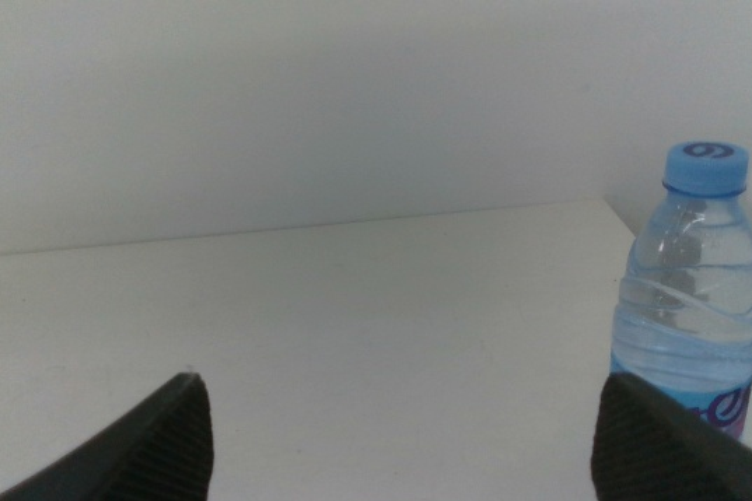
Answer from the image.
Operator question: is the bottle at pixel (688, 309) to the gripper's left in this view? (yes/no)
no
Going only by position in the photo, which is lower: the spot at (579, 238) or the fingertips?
the fingertips
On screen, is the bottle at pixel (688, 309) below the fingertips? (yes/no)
no
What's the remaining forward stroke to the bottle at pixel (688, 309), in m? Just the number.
0.144
